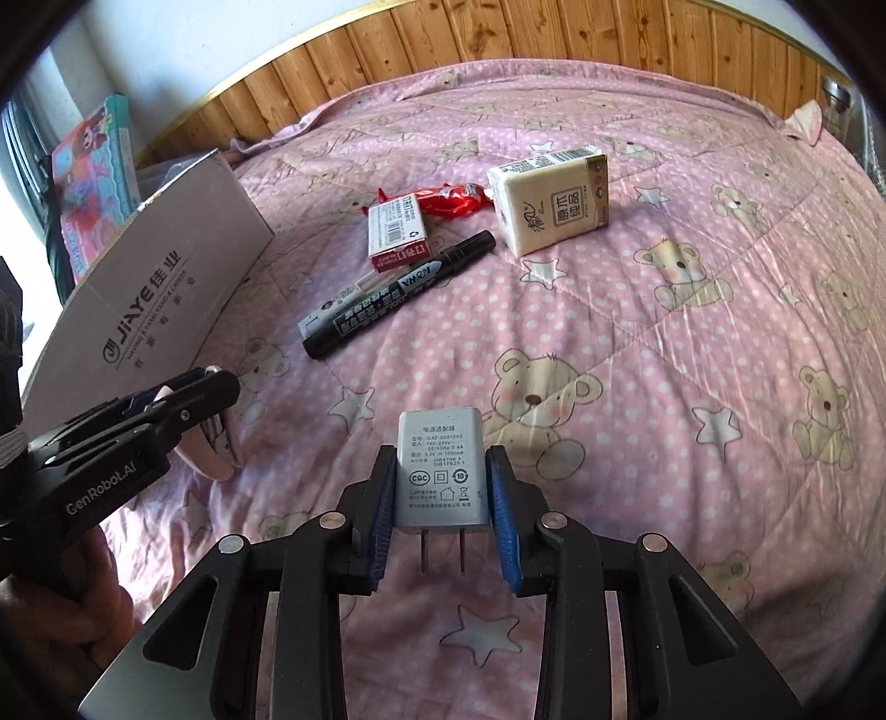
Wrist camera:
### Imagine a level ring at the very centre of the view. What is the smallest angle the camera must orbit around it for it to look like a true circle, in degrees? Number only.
36

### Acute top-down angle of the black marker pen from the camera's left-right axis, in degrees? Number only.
30

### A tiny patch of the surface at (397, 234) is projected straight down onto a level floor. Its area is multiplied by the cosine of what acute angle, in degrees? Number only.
1

